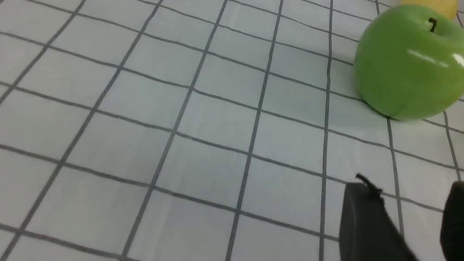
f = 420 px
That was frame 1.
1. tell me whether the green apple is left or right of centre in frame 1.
right
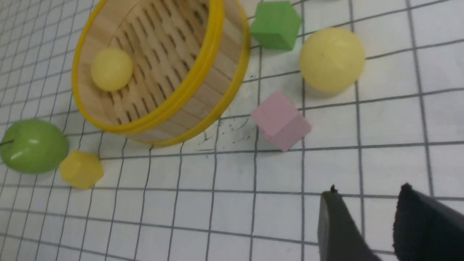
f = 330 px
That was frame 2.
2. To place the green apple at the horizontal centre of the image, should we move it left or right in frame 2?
right
